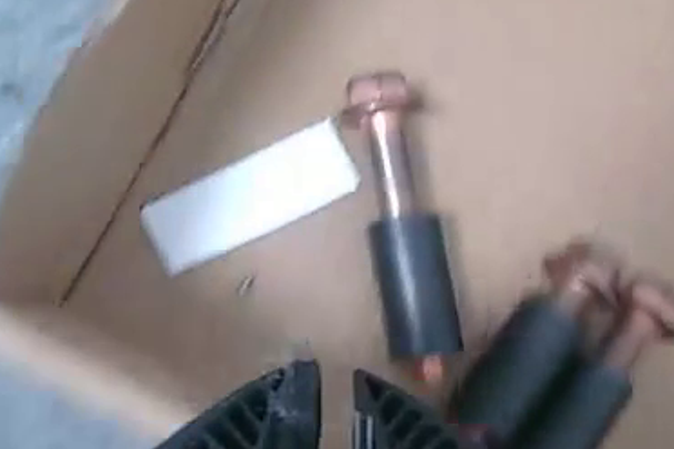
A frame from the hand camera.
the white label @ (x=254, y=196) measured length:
2.0 inches
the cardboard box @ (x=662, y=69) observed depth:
9.0 inches
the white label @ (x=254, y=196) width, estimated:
0.7 inches
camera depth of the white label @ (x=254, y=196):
7.8 inches
